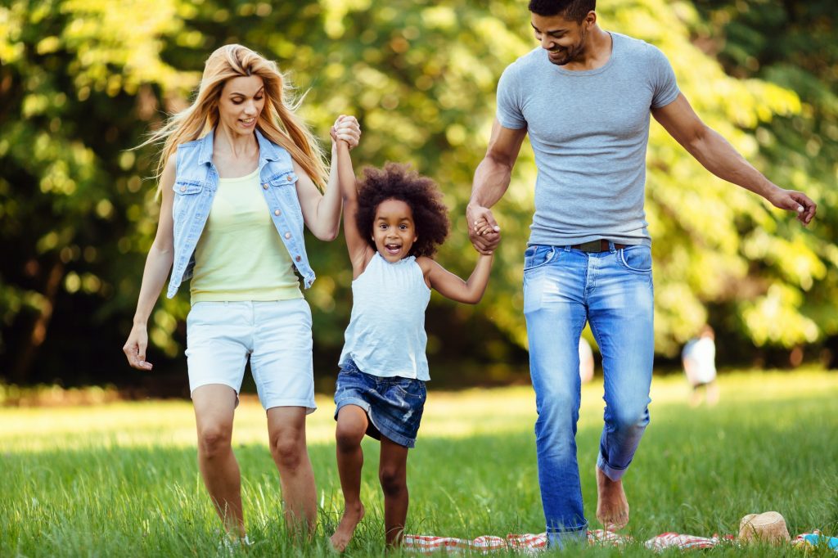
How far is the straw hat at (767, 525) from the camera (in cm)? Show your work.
Edge pixels: (737, 537), (790, 537)
Actual span ≈ 22.3 cm
Span in pixels = 790 - 737 = 53 px
Focal length ≈ 2040 px
Distance = focal length * actual span / span in pixels = 2040 * 22.3 / 53 = 858.3 cm
